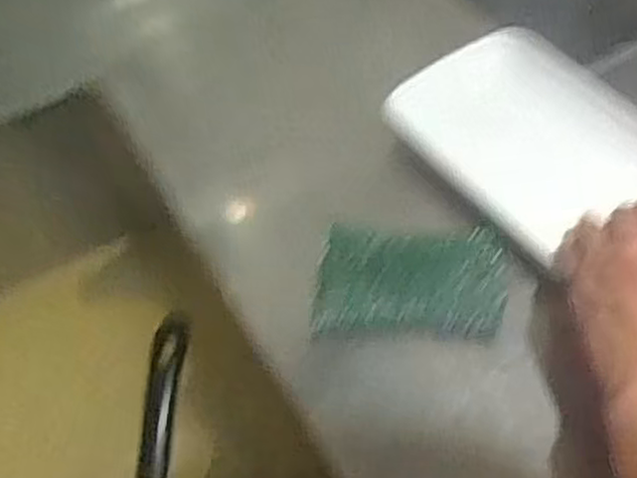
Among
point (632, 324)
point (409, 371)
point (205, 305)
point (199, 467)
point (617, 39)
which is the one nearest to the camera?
point (632, 324)

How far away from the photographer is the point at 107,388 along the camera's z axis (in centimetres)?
66.3

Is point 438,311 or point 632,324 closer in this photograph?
point 632,324

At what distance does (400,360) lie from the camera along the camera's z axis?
17.49 inches

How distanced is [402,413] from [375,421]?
0.016 metres

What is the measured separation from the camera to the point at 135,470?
2.089 ft

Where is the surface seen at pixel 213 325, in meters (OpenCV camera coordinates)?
(-0.092, 0.078, 0.674)

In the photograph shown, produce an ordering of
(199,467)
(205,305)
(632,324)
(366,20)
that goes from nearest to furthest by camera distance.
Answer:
1. (632,324)
2. (199,467)
3. (205,305)
4. (366,20)

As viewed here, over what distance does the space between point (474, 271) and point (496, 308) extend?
2.7 centimetres

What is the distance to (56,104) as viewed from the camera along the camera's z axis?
66.4cm

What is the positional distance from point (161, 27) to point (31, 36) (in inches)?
4.51

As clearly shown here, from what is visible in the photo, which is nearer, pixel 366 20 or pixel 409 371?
pixel 409 371

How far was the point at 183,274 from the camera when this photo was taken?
720 millimetres

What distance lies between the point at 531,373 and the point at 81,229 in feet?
1.720

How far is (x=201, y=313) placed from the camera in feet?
2.236

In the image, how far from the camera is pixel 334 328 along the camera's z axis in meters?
0.460

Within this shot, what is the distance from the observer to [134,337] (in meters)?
0.681

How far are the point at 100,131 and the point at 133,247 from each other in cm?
11.8

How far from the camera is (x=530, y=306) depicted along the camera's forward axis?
17.79 inches

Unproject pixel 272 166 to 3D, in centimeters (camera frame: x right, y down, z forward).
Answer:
(-5.1, -8.1, 85.5)

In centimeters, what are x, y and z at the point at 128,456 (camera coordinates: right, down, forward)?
(-16.0, 18.5, 64.2)

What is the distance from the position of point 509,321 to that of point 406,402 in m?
0.085
